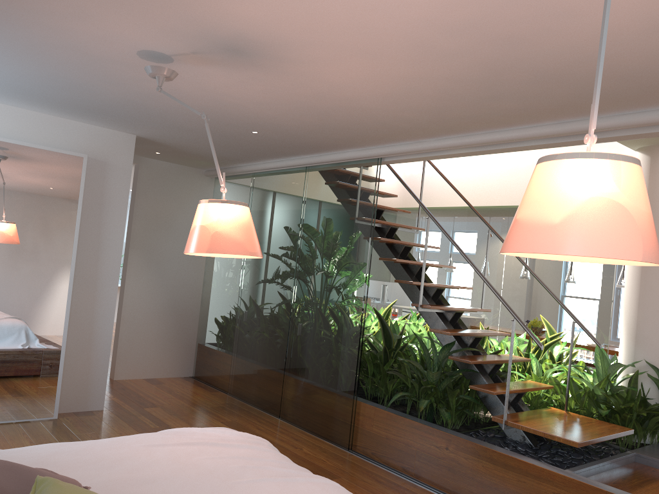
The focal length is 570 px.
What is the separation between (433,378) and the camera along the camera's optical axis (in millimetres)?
4033

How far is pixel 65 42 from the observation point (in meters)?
2.79

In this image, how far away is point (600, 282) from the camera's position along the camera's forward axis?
18.1 ft

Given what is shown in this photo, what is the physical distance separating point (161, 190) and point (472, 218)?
3.55 m

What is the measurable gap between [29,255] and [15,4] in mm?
2390

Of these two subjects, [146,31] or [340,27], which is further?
[146,31]

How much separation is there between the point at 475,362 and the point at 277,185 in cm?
258

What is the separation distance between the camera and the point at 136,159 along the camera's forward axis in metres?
5.97

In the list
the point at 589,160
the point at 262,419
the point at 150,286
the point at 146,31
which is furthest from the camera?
the point at 150,286

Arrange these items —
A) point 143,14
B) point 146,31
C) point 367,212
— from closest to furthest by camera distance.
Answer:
1. point 143,14
2. point 146,31
3. point 367,212

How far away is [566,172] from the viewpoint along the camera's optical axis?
1.27 metres

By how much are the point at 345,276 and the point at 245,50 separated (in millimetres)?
2344

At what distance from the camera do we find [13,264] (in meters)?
4.23

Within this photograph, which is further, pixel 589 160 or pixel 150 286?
pixel 150 286

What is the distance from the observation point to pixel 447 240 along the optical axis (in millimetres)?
6973

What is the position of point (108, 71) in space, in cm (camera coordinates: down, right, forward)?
(-98, -123, 318)

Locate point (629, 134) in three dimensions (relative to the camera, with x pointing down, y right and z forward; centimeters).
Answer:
(-61, 162, 308)

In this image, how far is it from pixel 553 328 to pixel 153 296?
166 inches

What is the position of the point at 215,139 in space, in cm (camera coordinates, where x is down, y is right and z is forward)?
(-89, -94, 471)

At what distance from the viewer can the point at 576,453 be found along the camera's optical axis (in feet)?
12.0

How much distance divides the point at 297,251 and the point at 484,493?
2532 millimetres

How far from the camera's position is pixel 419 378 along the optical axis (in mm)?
4187
